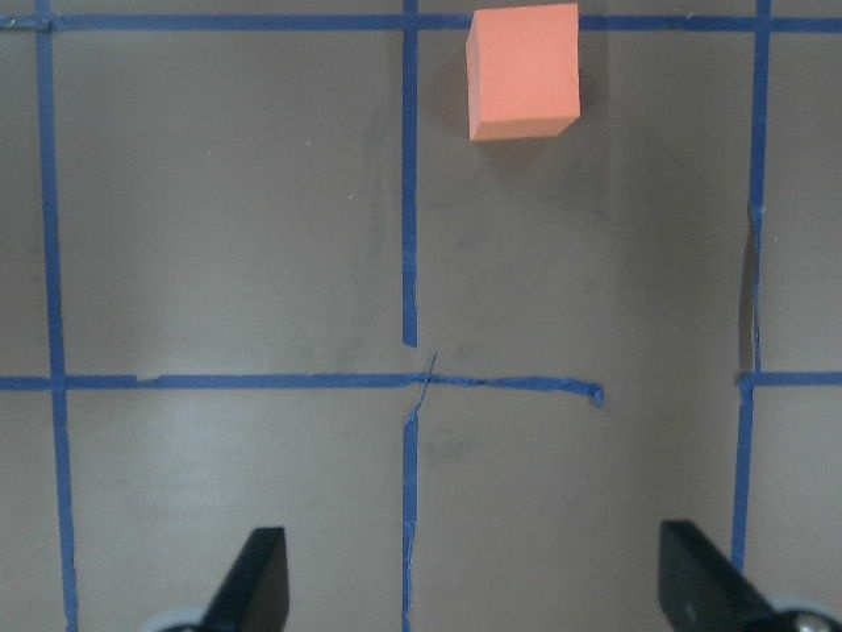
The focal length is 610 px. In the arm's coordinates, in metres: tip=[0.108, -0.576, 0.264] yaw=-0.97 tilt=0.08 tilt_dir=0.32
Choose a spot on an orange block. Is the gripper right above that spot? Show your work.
Orange block: at (521, 49)
Where the gripper would land: (437, 389)
Offset right in the picture ~ 0.050 m
Offset up in the picture ~ 0.204 m
Picture right, in the arm's axes = (cos(yaw), sin(yaw)) = (cos(-0.97), sin(-0.97)) = (0.565, -0.825)
Picture up, in the arm's axes = (-sin(yaw), cos(yaw)) = (0.825, 0.565)
Move = offset right * picture right + offset up * picture up = 0.050 * (0.565, -0.825) + 0.204 * (0.825, 0.565) = (0.197, 0.074) m
Goal = tip + move = (0.108, -0.576) + (0.197, 0.074) = (0.305, -0.502) m
Length of the move = sqrt(0.197**2 + 0.074**2) = 0.210 m
Lined up (within 0.02 m)? 0.210 >= 0.02, so no
